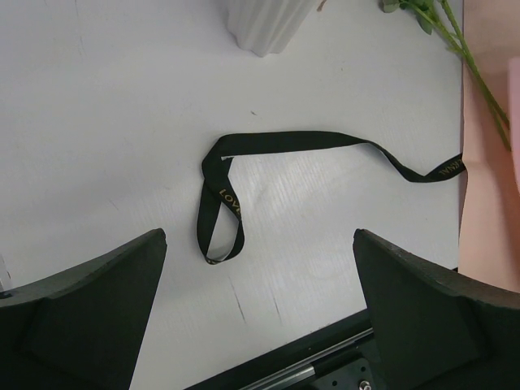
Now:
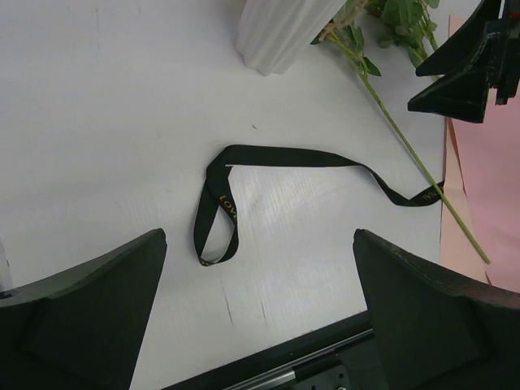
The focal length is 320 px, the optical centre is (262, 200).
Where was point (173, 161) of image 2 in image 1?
[170, 156]
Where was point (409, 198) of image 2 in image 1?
[424, 175]
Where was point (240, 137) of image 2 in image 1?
[239, 126]
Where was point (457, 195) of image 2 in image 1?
[478, 167]
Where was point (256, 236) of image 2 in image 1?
[263, 230]
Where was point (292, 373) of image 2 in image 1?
[312, 369]
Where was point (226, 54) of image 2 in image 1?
[217, 37]
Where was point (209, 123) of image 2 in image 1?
[204, 112]
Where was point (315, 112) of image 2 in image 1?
[319, 92]
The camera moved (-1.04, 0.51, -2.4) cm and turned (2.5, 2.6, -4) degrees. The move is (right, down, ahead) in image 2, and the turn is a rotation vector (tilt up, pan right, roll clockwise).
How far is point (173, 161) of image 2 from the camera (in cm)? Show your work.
Match in image 1: (170, 156)
Lens distortion: small
Without the rotation = (170, 156) rotated by (-2.5, -2.6, 4) degrees = (157, 163)
Disparity in x = 157 − 173 = -16 px
Pixels from centre = 157 − 262 = -105 px
Depth = (focal length × move right − pixels from centre × move ahead) ÷ disparity = (320 × (-1.04) − (-105) × (-2.4)) ÷ (-16) = (-332.8 − 252) ÷ (-16) = -584.8 ÷ (-16) = 36.5 cm
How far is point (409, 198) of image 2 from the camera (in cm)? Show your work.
Match in image 1: (424, 175)
Lens distortion: small
Without the rotation = (424, 175) rotated by (-2.5, -2.6, 4) degrees = (407, 200)
Disparity in x = 407 − 409 = -2 px, too small to triangulate
Depth ≈ 45.5 cm
